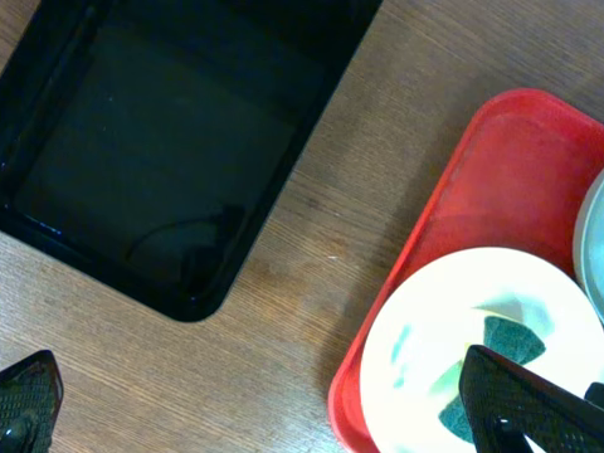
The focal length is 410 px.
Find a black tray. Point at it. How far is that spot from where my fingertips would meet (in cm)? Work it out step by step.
Where the fingertips would meet: at (259, 371), depth ≈ 9.5 cm
Black tray: at (150, 150), depth ≈ 29.4 cm
Ahead = object depth - fingertip depth = 29.4 - 9.5 = 19.9 cm
Right of the fingertips ≈ -8.0 cm
Down from the fingertips ≈ -8.9 cm
Total distance = √(ahead² + right² + down²) = √(19.9² + (-8.0)² + (-8.9)²) = 23.2 cm
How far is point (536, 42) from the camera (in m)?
0.32
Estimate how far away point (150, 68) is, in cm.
29.3
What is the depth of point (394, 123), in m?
0.31
